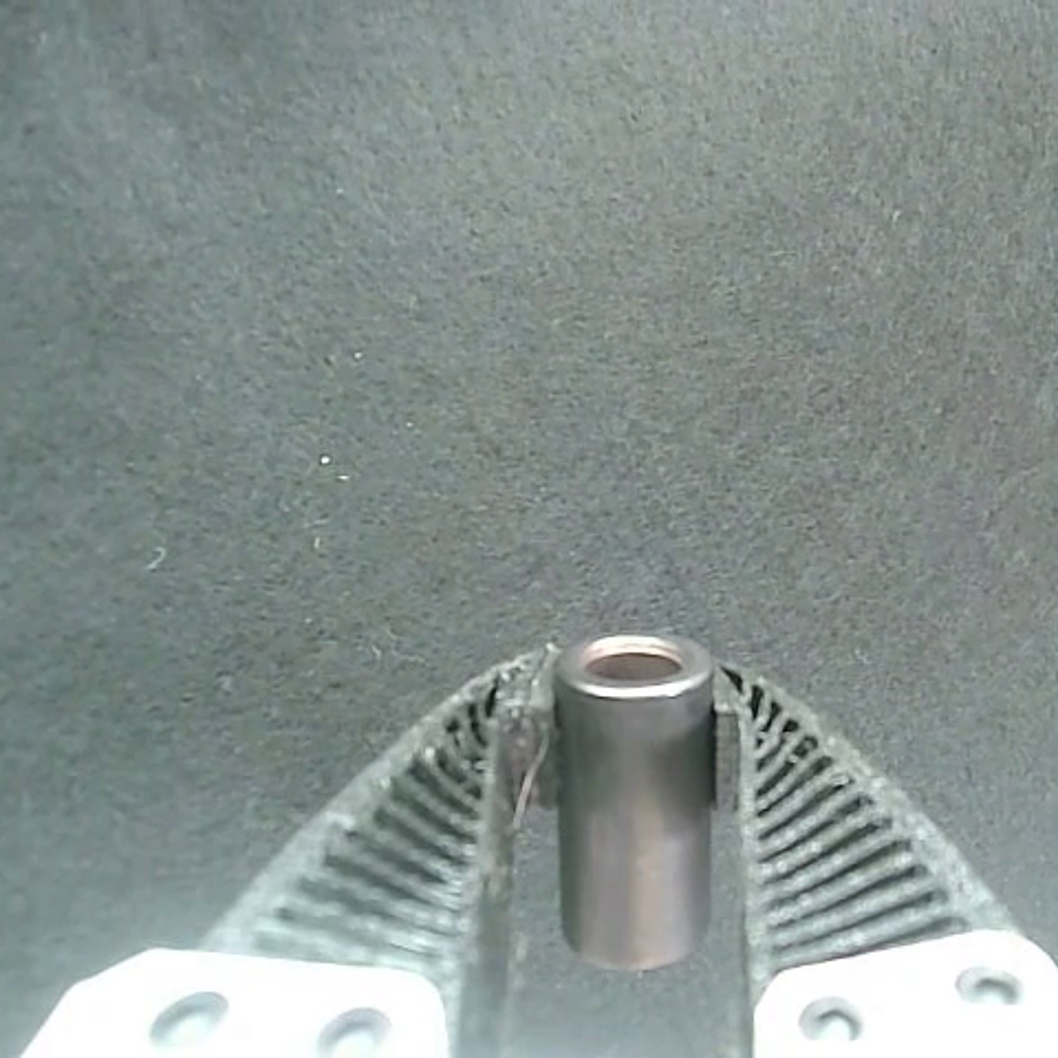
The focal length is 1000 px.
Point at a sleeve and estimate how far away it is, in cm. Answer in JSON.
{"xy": [633, 823], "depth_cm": 12.1}
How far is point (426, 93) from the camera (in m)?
0.195
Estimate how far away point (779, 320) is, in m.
0.216
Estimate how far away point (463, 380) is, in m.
0.186
